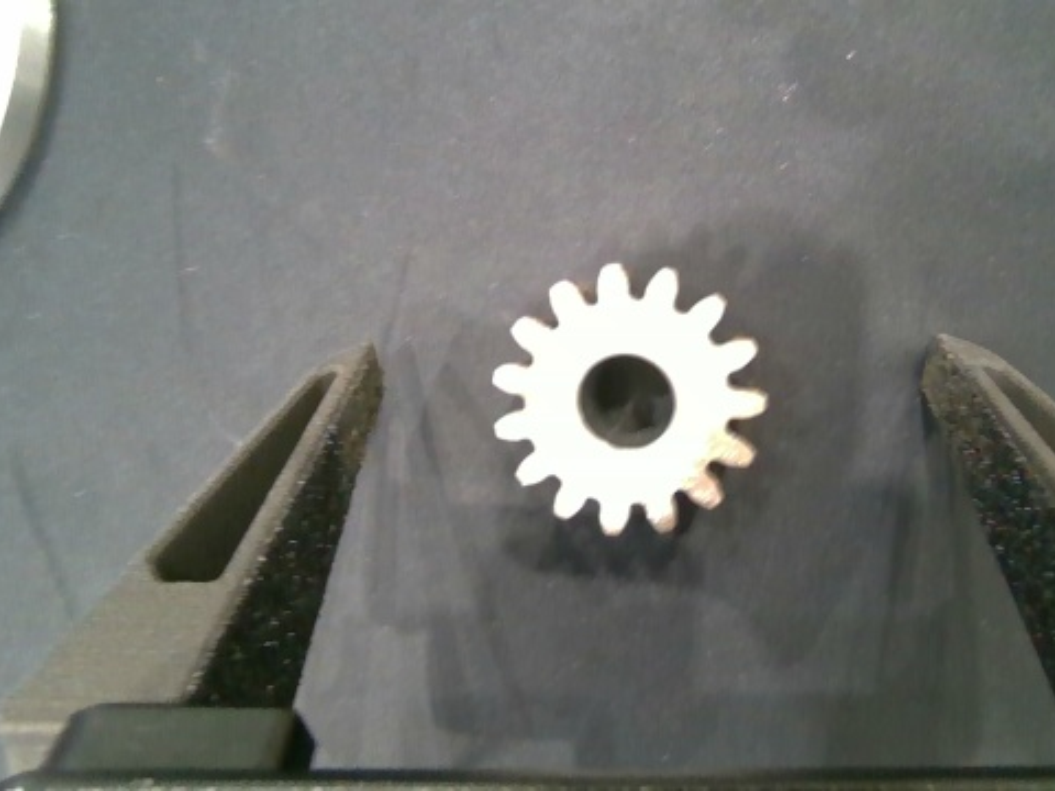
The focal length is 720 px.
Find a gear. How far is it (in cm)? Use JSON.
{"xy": [631, 403], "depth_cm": 13.3}
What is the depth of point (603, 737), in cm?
14.4
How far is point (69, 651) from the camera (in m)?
0.070
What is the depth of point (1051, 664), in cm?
9.0
